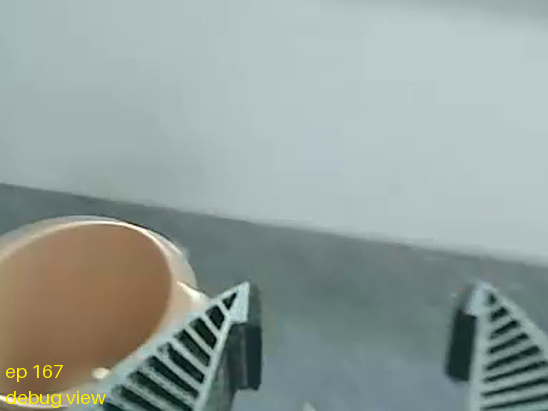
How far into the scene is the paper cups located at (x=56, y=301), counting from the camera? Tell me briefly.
Around 27.2 centimetres.
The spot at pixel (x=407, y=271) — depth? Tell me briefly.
Around 48.3 centimetres.
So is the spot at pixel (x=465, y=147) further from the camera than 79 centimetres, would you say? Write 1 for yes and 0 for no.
0
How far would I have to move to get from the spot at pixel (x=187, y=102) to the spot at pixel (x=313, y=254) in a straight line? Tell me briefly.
About 14.9 centimetres.
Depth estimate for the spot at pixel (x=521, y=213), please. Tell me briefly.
Looks like 48.0 centimetres.
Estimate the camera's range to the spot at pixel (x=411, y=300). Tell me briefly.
It's about 46.1 centimetres away.
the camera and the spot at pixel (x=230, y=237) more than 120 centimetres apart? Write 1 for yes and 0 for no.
0
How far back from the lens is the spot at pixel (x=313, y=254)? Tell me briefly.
It's 49.3 centimetres away.
